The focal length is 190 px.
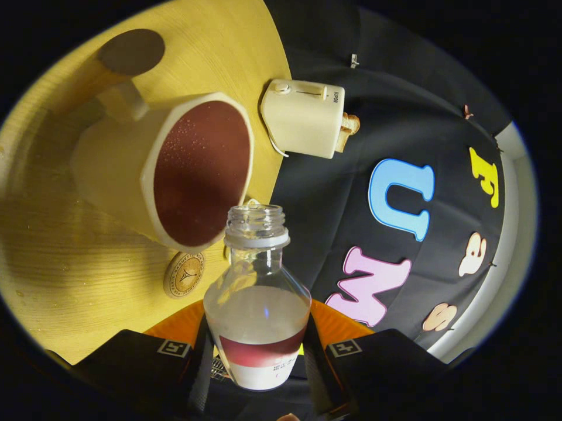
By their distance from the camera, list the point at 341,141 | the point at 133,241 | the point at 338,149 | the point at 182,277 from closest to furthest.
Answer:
the point at 133,241 < the point at 182,277 < the point at 341,141 < the point at 338,149

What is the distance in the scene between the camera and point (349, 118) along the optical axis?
38.1 centimetres

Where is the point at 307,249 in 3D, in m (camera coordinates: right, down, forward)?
(0.094, 0.157, 0.664)

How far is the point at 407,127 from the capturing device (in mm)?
644

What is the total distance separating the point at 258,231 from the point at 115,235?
0.148m

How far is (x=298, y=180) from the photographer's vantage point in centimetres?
69.0

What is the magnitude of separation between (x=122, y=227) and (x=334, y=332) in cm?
19.7

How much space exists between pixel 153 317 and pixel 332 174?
2.274 feet

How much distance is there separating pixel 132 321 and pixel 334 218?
0.650 meters

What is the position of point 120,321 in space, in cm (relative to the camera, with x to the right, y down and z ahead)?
(-18.3, 14.8, 12.4)

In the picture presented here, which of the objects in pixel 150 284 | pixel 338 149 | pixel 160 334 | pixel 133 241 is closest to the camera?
pixel 160 334

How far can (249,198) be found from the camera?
0.435m

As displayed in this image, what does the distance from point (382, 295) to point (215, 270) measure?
644 mm

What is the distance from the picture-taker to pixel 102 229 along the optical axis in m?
0.112

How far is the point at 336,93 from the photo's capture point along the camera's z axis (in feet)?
0.939

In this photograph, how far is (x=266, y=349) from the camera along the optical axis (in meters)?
0.078

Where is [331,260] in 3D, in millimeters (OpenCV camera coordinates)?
(184, 202, 648)

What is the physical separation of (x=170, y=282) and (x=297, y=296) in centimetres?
18.9

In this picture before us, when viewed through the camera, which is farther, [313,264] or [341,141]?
[313,264]

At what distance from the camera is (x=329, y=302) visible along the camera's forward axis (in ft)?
2.076

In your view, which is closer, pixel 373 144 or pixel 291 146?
pixel 291 146

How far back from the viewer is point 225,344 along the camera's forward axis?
0.270ft

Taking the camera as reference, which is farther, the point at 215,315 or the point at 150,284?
the point at 150,284
